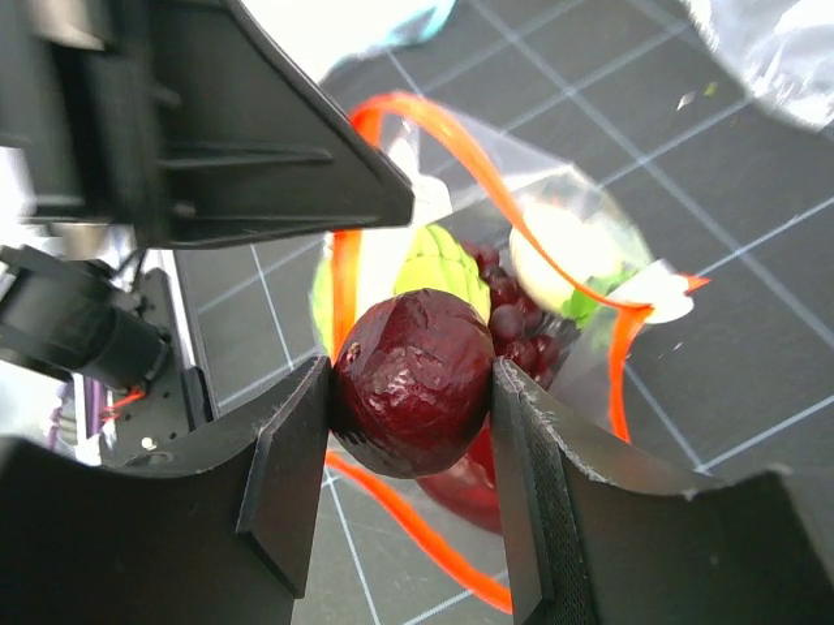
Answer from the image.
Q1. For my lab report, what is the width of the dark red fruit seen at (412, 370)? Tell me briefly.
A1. To grasp the dark red fruit seen at (412, 370), the gripper must open about 4.0 cm.

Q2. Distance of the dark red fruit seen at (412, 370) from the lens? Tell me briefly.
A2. The distance between the lens and the dark red fruit seen at (412, 370) is 12.5 cm.

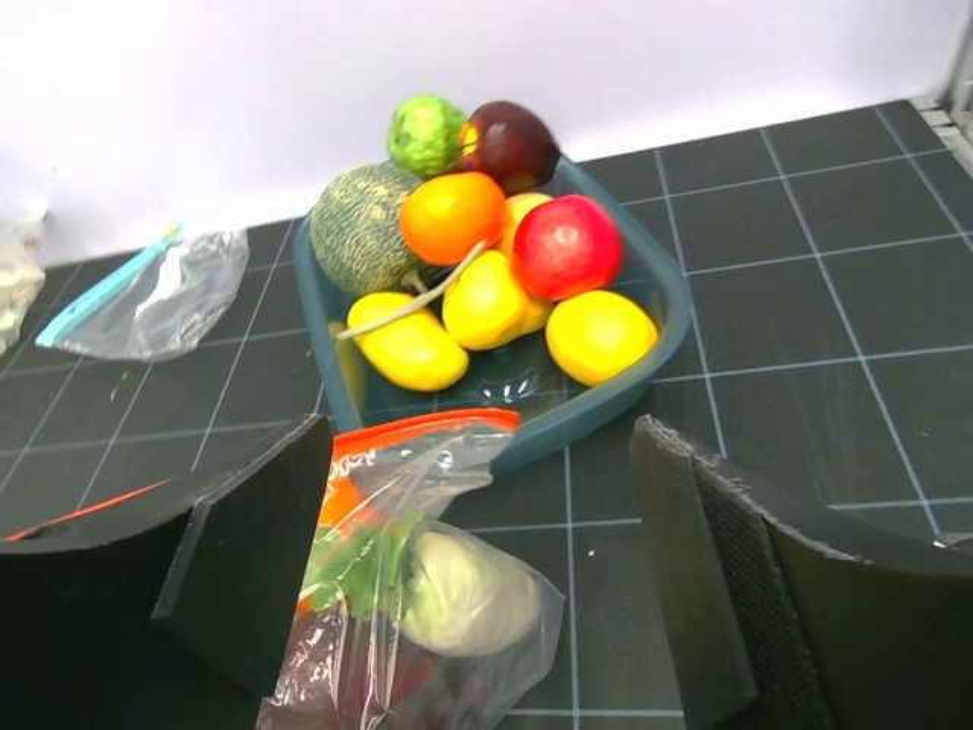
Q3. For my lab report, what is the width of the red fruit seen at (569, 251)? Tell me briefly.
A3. To grasp the red fruit seen at (569, 251), the gripper must open about 7.7 cm.

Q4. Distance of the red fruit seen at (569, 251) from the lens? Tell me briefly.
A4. The distance between the lens and the red fruit seen at (569, 251) is 40.8 cm.

